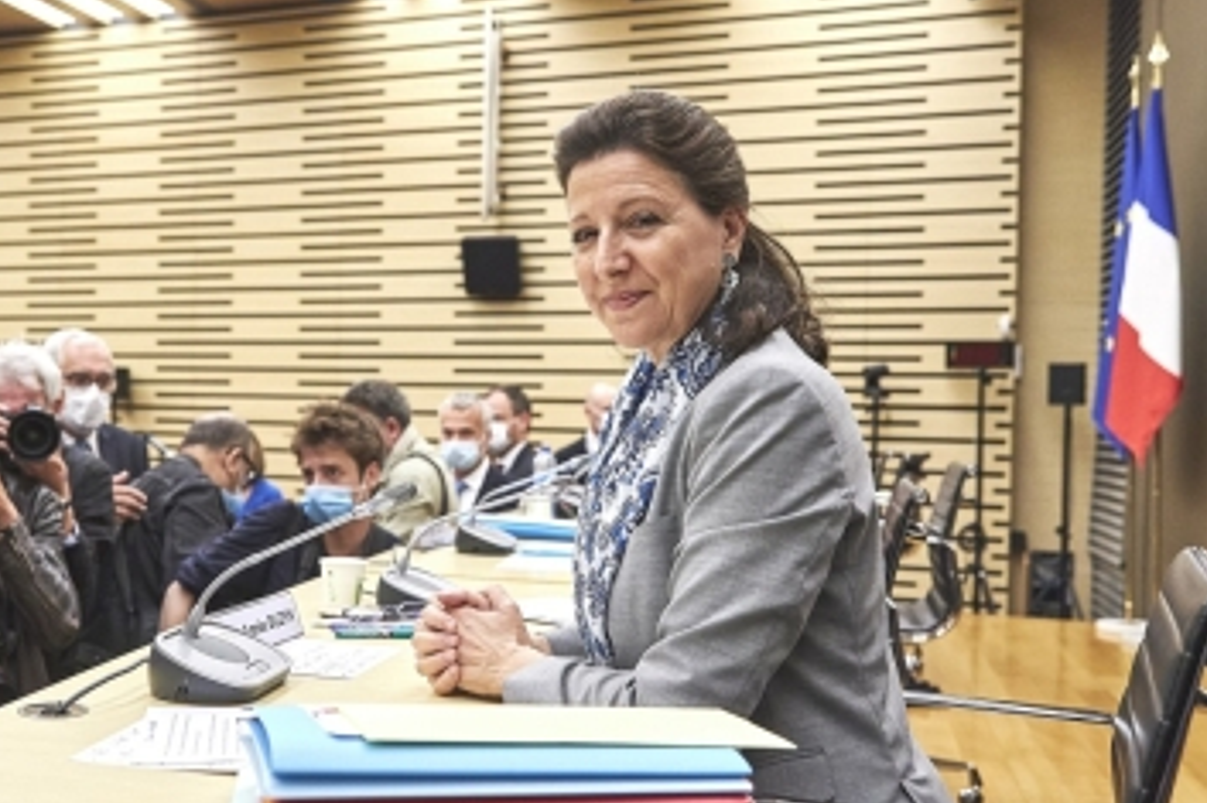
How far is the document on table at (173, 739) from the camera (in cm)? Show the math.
Edges: (77, 754), (246, 757)
Physical size across the line of sight ≈ 19.2 cm
Size in the image = √((246 - 77)² + (757 - 754)²) = 169 px
Focal length ≈ 1290 px
Distance from the camera = focal length · physical size / size in the image = 1290 · 19.2 / 169 = 146.6 cm
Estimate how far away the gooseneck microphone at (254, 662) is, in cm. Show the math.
Edges: (174, 702), (386, 491)
Physical size across the line of sight ≈ 40.1 cm
Size in the image = √((386 - 174)² + (702 - 491)²) = 299 px
Distance from the camera = focal length · physical size / size in the image = 1290 · 40.1 / 299 = 173.0 cm
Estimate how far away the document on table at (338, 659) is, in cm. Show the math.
Edges: (277, 648), (395, 654)
Physical size across the line of sight ≈ 18.2 cm
Size in the image = √((395 - 277)² + (654 - 648)²) = 118 px
Distance from the camera = focal length · physical size / size in the image = 1290 · 18.2 / 118 = 199.0 cm
